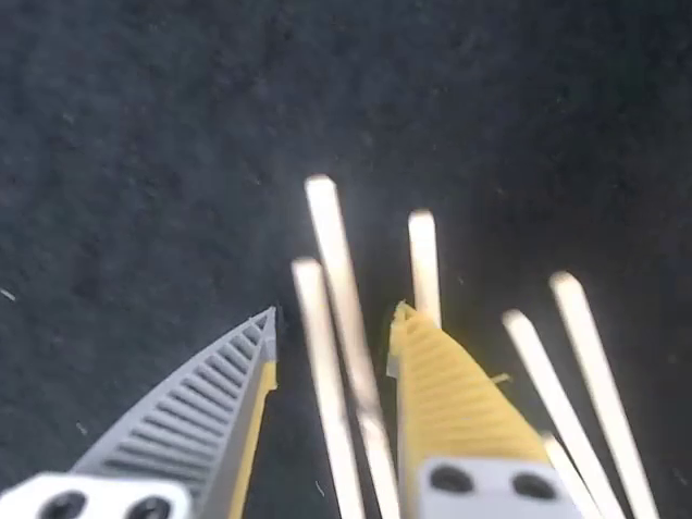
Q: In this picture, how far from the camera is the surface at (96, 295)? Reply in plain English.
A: About 0.118 m.
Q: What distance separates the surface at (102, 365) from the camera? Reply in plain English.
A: Looks like 0.126 m.
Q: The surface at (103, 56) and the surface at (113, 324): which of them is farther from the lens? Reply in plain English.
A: The surface at (113, 324) is further away.
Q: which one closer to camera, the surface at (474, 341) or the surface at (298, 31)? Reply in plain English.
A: The surface at (298, 31) is the nearer one.
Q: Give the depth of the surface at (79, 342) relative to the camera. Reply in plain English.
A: That's 0.123 m.
